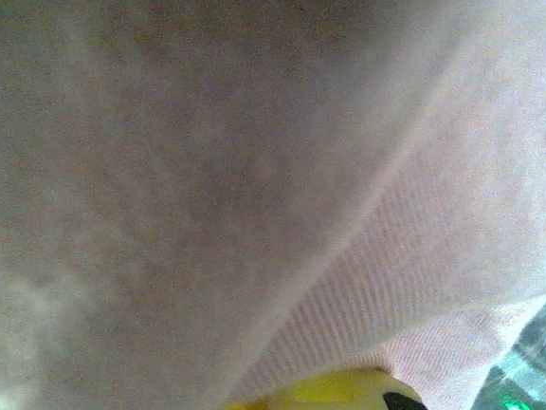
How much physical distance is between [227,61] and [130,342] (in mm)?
55

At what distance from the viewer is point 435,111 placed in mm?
83

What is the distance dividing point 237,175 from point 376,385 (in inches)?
1.99

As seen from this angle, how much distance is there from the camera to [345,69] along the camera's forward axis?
0.232 feet

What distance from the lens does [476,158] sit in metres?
0.09

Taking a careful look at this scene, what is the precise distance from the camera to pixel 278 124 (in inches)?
2.73

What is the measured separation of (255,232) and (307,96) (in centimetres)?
2.7

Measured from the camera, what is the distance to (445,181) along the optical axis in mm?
91

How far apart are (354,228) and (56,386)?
0.223 ft

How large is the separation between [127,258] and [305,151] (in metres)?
0.04

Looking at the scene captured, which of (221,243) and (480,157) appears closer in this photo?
(221,243)

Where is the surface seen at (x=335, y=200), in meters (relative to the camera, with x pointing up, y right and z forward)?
(0.001, 0.013, 0.077)

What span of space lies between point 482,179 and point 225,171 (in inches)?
2.69

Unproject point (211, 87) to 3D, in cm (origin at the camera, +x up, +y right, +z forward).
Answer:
(2.0, -1.1, 6.5)

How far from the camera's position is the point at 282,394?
7.6 centimetres

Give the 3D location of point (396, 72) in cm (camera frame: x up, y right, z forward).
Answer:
(2.6, 2.5, 7.5)

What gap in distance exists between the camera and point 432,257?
0.09 m

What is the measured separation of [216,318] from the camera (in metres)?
0.07

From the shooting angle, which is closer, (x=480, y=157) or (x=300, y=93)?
(x=300, y=93)

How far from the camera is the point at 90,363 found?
0.07 meters
